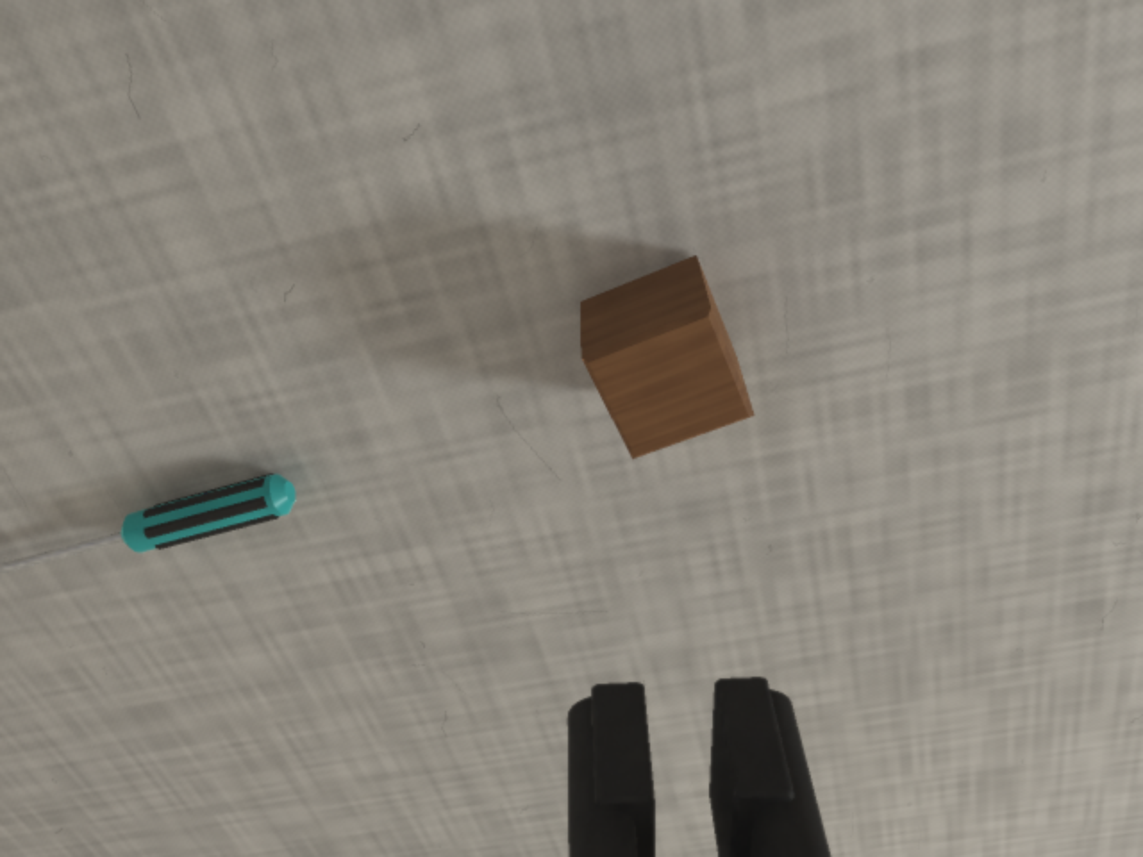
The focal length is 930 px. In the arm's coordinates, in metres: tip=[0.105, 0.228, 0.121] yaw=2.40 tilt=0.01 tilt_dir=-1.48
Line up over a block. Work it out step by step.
Block: pixel (663, 359)
Spot straight below the gripper: (635, 371)
Offset right in the picture ~ 0.007 m
Offset up in the picture ~ 0.003 m
Picture right, in the arm's axes = (cos(yaw), sin(yaw)) = (cos(2.40), sin(2.40)) = (-0.737, 0.675)
Picture up, in the arm's axes = (-sin(yaw), cos(yaw)) = (-0.675, -0.737)
Move = offset right * picture right + offset up * picture up = 0.007 * (-0.737, 0.675) + 0.003 * (-0.675, -0.737) = (-0.007, 0.003) m
Target = tip + move = (0.105, 0.228) + (-0.007, 0.003) = (0.098, 0.231) m
Distance to move = sqrt((-0.007)**2 + 0.003**2) = 0.008 m
Lined up before moving (within 0.02 m)? 0.008 < 0.02, so yes
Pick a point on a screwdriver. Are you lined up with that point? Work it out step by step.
Screwdriver: pixel (188, 518)
Spot straight below the gripper: (635, 371)
Offset right in the picture ~ -0.128 m
Offset up in the picture ~ -0.055 m
Picture right, in the arm's axes = (cos(yaw), sin(yaw)) = (cos(2.40), sin(2.40)) = (-0.737, 0.675)
Picture up, in the arm's axes = (-sin(yaw), cos(yaw)) = (-0.675, -0.737)
Move = offset right * picture right + offset up * picture up = -0.128 * (-0.737, 0.675) + (-0.055) * (-0.675, -0.737) = (0.131, -0.046) m
Target = tip + move = (0.105, 0.228) + (0.131, -0.046) = (0.236, 0.182) m
Distance to move = sqrt(0.131**2 + (-0.046)**2) = 0.139 m
Lined up (within 0.02 m)? 0.139 >= 0.02, so no
